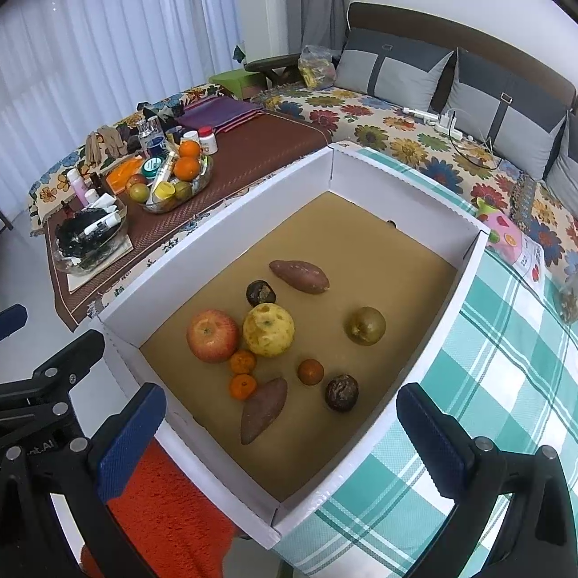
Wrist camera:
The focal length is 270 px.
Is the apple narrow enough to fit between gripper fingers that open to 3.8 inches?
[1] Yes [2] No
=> 1
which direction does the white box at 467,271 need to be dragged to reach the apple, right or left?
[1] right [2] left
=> 2
